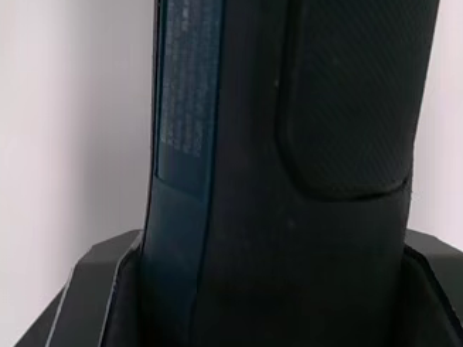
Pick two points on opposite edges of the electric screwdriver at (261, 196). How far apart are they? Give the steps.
True size ~ 3.4 cm
Endpoints: (150, 191), (409, 204)
Size in the image = sqrt((409 - 150)**2 + (204 - 191)**2) = 259 px
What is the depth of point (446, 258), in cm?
7.5
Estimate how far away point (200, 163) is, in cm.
6.7
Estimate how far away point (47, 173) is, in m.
0.159
